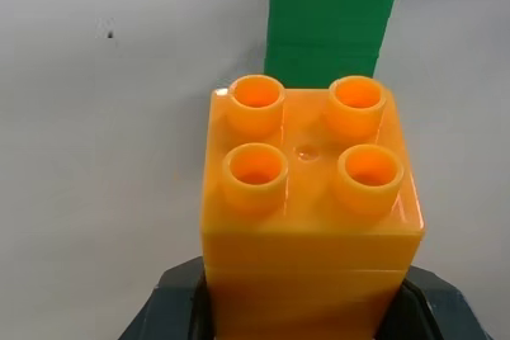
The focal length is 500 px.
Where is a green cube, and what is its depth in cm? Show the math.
Location: (334, 1)
Opposite edges: (269, 6), (390, 16)
Size in pixels = sqrt((390 - 269)^2 + (16 - 6)^2) = 121 px
Physical size: about 3.0 cm
Depth = focal length * physical size / size in pixels = 500 * 3.0 / 121 = 12.4 cm
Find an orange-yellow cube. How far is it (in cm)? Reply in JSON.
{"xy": [311, 217], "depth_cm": 7.4}
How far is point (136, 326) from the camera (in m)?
0.072
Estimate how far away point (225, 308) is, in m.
0.085
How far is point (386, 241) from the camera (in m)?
0.073
